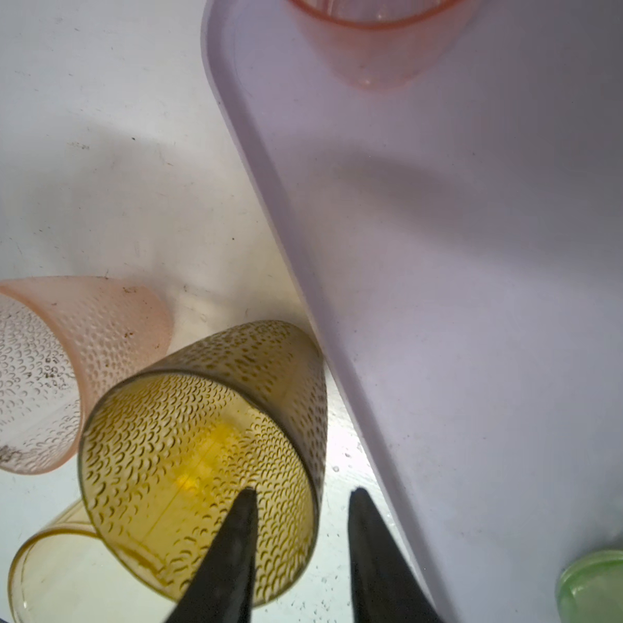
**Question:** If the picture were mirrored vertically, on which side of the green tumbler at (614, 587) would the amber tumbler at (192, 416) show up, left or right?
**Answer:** left

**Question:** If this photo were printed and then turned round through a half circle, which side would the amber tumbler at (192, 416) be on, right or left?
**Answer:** right

